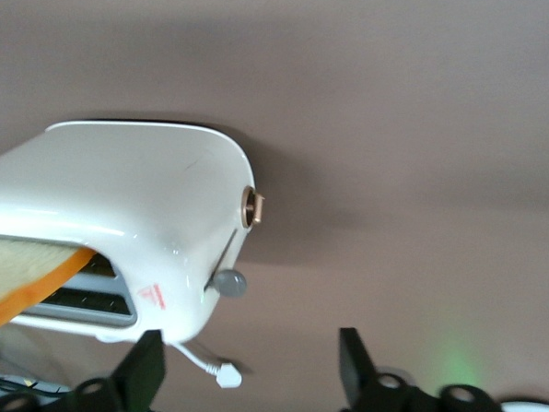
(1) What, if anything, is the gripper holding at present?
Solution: Nothing visible.
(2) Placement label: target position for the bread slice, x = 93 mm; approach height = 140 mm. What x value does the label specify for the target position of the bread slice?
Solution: The label specifies an x value of 93 mm.
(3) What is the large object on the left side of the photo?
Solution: A white toaster.
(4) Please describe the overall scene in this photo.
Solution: A white appliance with a slice of bread in its slot rests on a plain, brownish-grey surface, with a short white cord and plug beside it. Two dark gripper fingers are visible along the bottom edge, and a faint green glow appears on the surface at the lower right.
(5) What is the distance between the toaster button at pixel column 227, row 284 and pixel column 282, row 17, measured point to point?
Solution: 8.4in
(6) From where this photo was taken, how far away is the toaster button at pixel column 227, row 284?
Solution: 9.8in
(7) Determine whether pixel column 208, row 177 is positioned at a distance of less than 4.9in from the camera. Write 1 for yes and 0 for no.
Solution: 0
(8) Between pixel column 465, row 193 and pixel column 524, row 11, which is at greater depth?
Solution: Pixel column 465, row 193
